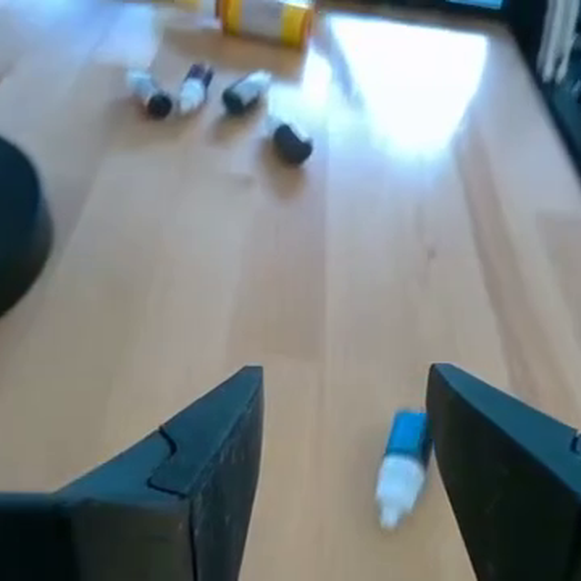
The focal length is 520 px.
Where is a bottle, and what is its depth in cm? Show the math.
Pixel: (409, 449)
Endpoints: (390, 528), (416, 411)
Span in the image = √((416 − 390)² + (528 − 411)²) = 120 px
Physical span ≈ 4.9 cm
Depth = focal length × physical span ÷ span in the image = 520 × 4.9 ÷ 120 = 21.2 cm
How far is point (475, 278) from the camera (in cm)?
30.5
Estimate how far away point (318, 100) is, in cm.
40.8
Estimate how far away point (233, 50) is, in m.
0.442
